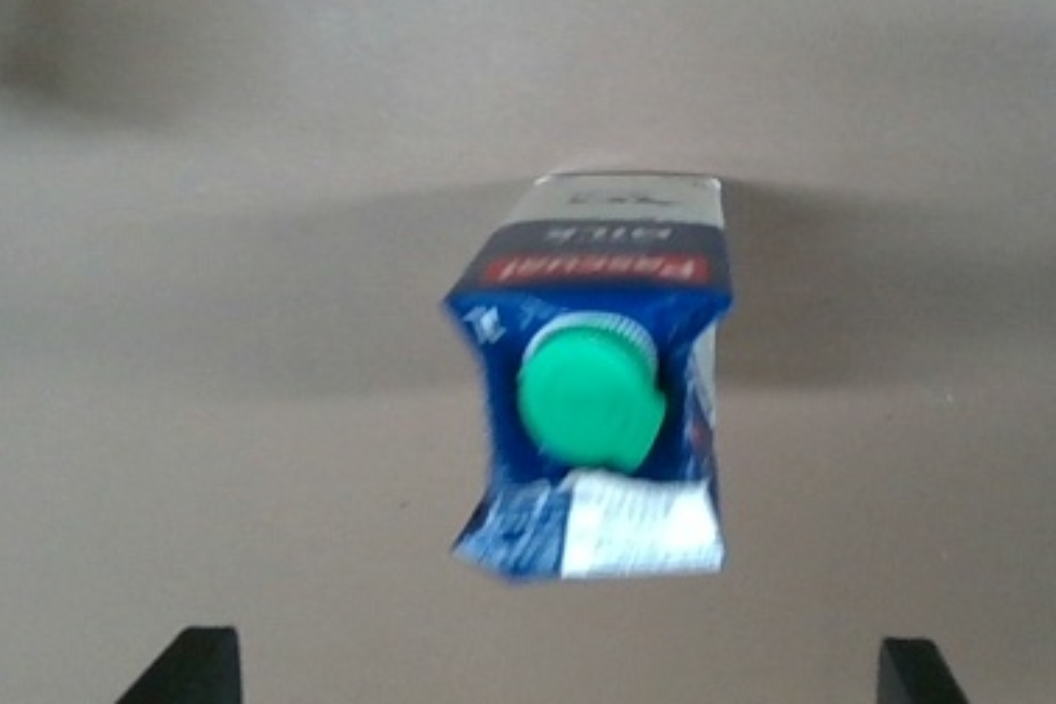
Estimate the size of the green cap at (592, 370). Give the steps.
Real span ≈ 3.5 cm
Endpoints: (592, 317), (592, 465)
Apparent span = 465 - 317 = 148 px
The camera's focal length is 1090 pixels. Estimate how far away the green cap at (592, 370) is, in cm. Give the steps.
Distance = focal length × real span / apparent span = 1090 × 3.5 / 148 = 25.8 cm
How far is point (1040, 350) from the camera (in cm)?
45.5
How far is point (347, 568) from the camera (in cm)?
49.4
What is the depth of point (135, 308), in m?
0.47
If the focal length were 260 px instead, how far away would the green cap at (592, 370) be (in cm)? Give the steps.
Distance = focal length × real span / apparent span = 260 × 3.5 / 148 = 6.1 cm
